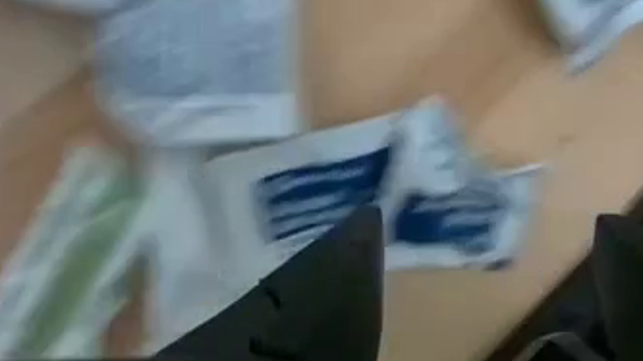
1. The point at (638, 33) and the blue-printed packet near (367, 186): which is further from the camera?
The point at (638, 33)
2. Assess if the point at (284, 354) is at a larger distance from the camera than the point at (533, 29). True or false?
False
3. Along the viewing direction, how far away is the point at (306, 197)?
14.2 cm
